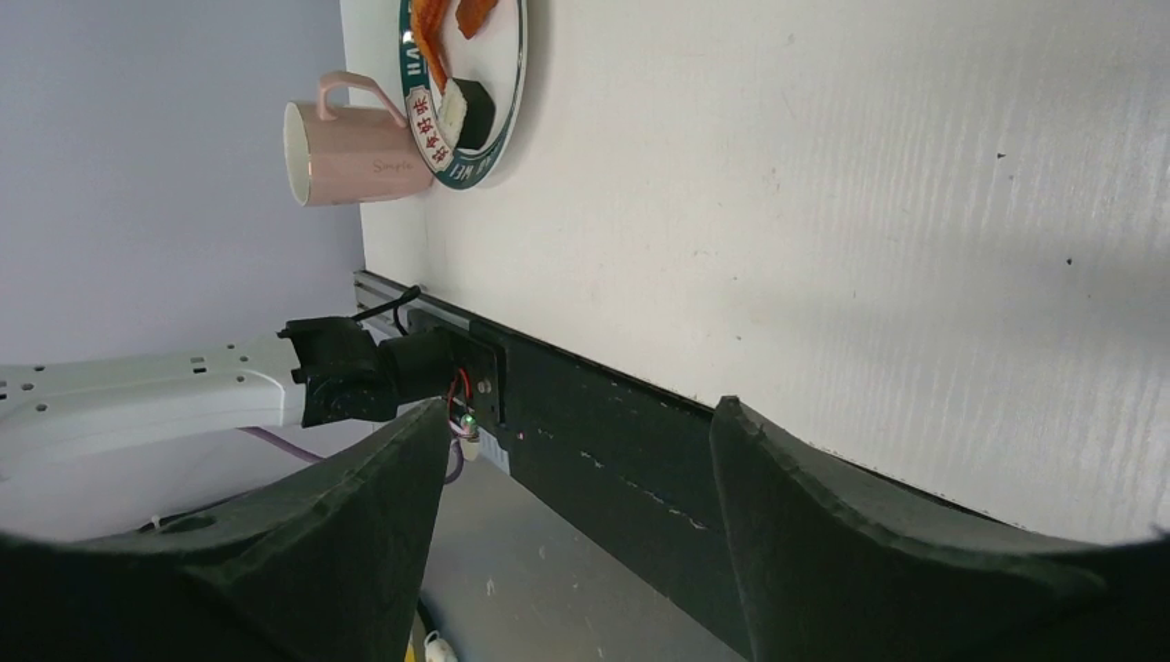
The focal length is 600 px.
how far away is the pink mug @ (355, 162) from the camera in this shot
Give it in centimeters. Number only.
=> 47.5
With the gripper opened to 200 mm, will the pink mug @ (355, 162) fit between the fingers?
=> yes
